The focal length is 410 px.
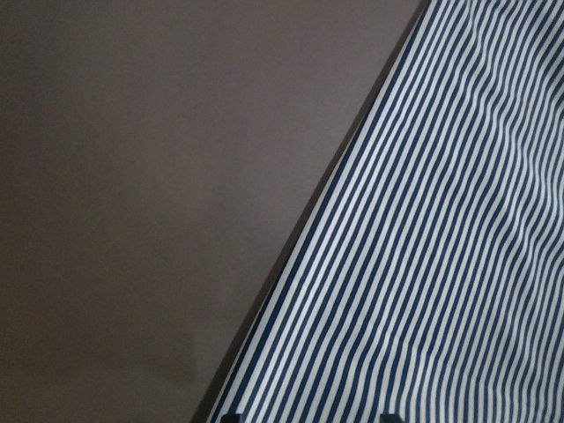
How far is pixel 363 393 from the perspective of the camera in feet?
0.677

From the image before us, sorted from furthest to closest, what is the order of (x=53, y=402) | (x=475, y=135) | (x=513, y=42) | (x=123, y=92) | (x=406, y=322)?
(x=513, y=42) > (x=475, y=135) > (x=406, y=322) > (x=123, y=92) > (x=53, y=402)

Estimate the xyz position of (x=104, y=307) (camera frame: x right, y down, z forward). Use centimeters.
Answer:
(-7.6, 4.0, 17.5)

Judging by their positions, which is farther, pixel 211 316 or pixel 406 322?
pixel 406 322

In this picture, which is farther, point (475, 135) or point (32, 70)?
point (475, 135)

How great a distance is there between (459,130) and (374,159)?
67 millimetres

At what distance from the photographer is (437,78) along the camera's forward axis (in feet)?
0.834

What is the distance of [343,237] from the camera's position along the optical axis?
0.216m

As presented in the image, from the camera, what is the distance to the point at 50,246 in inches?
6.74

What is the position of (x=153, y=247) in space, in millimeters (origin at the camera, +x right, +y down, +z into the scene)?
(-58, 15, 185)

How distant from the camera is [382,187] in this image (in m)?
0.229

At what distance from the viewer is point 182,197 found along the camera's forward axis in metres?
0.193

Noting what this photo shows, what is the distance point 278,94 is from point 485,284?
0.166m

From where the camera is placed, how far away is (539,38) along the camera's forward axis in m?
0.286

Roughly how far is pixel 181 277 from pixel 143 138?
0.067m

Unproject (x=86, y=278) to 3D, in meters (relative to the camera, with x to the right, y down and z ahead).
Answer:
(-0.083, 0.027, 0.174)

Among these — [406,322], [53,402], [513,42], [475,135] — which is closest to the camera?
[53,402]

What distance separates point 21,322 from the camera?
0.538 ft

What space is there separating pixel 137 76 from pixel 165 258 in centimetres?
8.7

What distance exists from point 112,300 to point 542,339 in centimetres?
25.3

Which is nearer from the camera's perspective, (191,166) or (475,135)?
(191,166)

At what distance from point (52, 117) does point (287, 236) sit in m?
0.120

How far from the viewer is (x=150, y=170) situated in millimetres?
189
